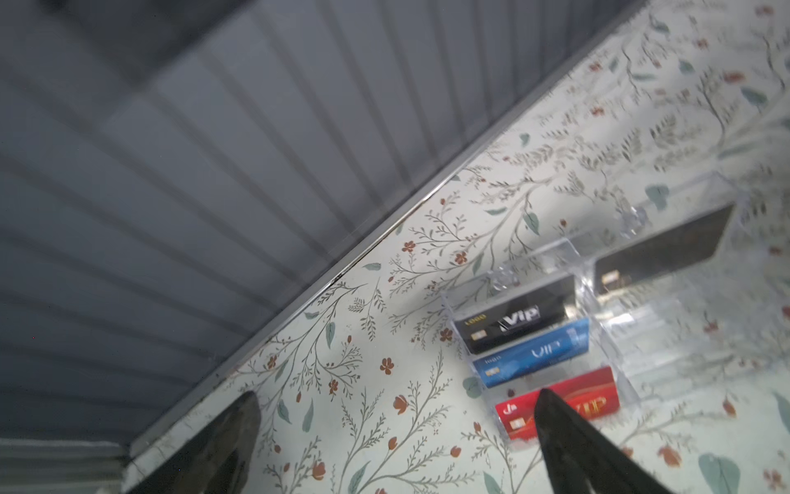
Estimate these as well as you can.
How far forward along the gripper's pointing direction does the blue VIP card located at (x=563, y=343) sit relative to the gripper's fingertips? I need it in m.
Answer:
Approximately 0.090m.
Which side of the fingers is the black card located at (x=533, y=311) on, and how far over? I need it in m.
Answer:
0.100m right to line up with the black card located at (x=533, y=311).
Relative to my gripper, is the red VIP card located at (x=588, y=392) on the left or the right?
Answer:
The answer is right.
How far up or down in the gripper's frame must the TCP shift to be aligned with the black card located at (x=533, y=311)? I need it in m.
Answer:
The gripper's vertical error to the black card located at (x=533, y=311), expressed in its own frame, is 0.042m down.
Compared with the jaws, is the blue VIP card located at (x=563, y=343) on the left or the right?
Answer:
Right.
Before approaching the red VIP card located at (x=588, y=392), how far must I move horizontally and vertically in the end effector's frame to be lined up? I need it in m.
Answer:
The sideways and vertical offset from the gripper's axis to the red VIP card located at (x=588, y=392) is 0.141m right and 0.092m down.
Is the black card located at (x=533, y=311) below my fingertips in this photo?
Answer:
No.
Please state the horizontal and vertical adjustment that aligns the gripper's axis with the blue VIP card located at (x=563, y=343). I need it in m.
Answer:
To line the gripper up with the blue VIP card located at (x=563, y=343) in its own frame, it should move 0.124m right and 0.064m down.
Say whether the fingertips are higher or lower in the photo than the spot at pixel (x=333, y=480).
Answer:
The fingertips are higher in the photo.
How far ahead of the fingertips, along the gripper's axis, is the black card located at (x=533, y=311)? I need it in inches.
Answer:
Approximately 3.8in.
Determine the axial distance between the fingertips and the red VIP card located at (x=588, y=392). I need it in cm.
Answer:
7.3cm forward.
